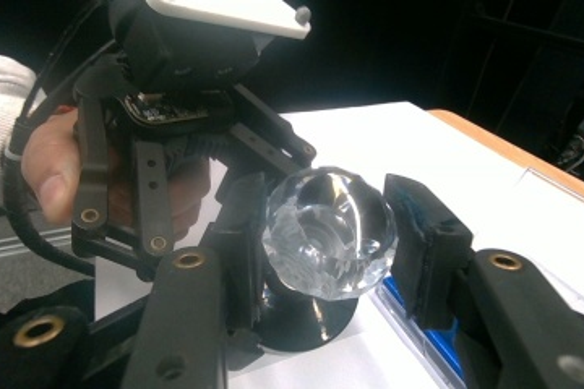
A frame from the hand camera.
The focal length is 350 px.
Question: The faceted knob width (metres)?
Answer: 0.031

